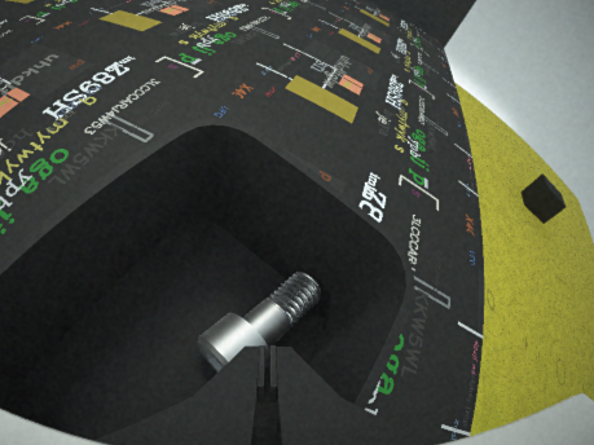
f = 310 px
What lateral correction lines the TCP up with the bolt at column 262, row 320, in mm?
3 millimetres to the left.

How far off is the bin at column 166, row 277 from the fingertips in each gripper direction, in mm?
54 millimetres to the left, then 6 millimetres up, then 61 millimetres forward.

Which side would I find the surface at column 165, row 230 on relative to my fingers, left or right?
Left.

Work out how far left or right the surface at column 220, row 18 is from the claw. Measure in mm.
64 millimetres to the left.

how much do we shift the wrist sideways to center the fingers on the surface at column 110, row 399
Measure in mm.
73 millimetres to the left.

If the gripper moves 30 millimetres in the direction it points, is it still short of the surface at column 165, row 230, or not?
Yes.

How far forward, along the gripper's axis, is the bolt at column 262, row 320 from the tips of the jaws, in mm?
37 millimetres.

